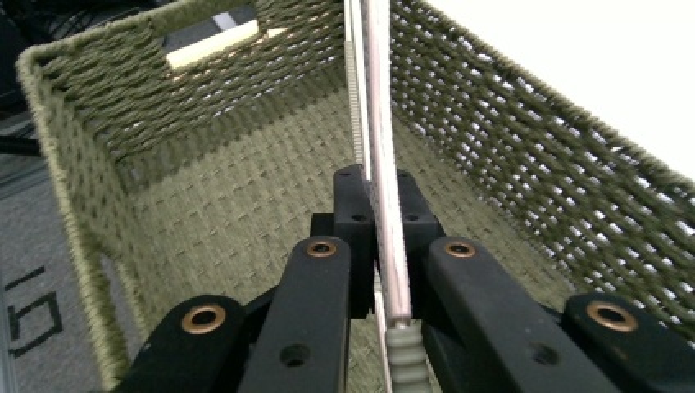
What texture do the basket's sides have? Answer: They have a woven, rope-like texture with small gaps in the weave.
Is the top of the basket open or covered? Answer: Open
Give an estimate of the distance between the bar at pixel (x=377, y=123) and the spot at (x=474, y=148). Roughly is fine. Answer: 9 inches
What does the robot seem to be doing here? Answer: The gripper is reaching over or into a woven basket, though the exact task isn't clear.
quick check: the bar at pixel (x=377, y=123) or the spot at (x=474, y=148) closer to cam? Answer: the bar at pixel (x=377, y=123)
